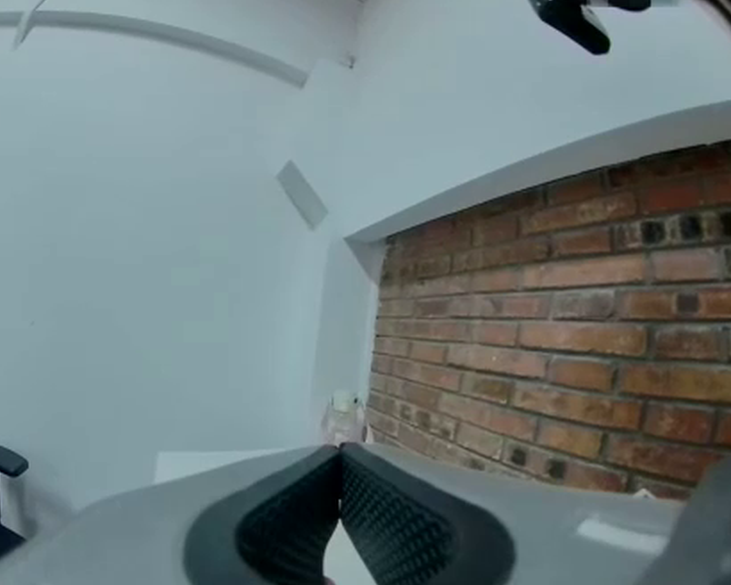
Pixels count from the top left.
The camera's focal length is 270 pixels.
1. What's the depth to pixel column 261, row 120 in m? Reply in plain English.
The estimated depth of pixel column 261, row 120 from the camera is 0.864 metres.
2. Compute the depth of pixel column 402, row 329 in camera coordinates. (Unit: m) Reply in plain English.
The range from the camera to pixel column 402, row 329 is 0.784 metres.
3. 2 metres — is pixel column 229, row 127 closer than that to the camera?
Yes
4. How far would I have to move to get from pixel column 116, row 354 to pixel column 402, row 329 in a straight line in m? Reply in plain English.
The direct distance between pixel column 116, row 354 and pixel column 402, row 329 works out to 0.828 metres.
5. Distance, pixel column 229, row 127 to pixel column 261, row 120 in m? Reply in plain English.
Pixel column 229, row 127 and pixel column 261, row 120 are 0.126 metres apart.
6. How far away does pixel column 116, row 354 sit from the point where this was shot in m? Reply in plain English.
Pixel column 116, row 354 has a depth from the camera of 0.557 metres.
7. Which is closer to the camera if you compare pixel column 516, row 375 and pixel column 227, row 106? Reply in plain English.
In the depth comparison of pixel column 516, row 375 and pixel column 227, row 106, the closer one is pixel column 516, row 375.
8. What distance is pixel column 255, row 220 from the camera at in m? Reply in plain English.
From the lens, pixel column 255, row 220 is about 0.838 metres away.
